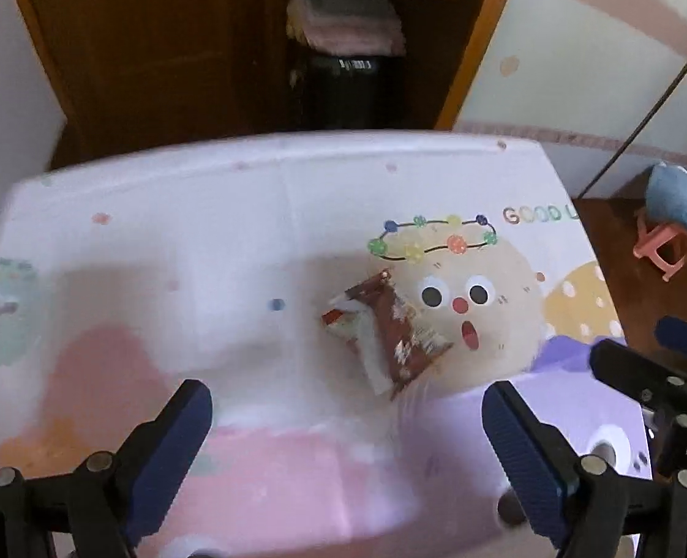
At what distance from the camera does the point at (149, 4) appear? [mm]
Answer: 852
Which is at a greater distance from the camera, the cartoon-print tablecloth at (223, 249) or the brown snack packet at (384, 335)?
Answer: cartoon-print tablecloth
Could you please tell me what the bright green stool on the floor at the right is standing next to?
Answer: The stool-like item on the floor at the right is actually pink, not green.
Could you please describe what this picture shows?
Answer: A small, shiny brown and white packet lies on a table covered with a colourful cartoon-print cloth, with dark gripper parts at the edges of the view and a brown wooden door behind.
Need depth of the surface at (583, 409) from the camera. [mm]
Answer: 274
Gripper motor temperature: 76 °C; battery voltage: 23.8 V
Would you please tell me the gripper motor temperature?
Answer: 76 °C
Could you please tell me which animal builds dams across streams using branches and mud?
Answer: The beaver
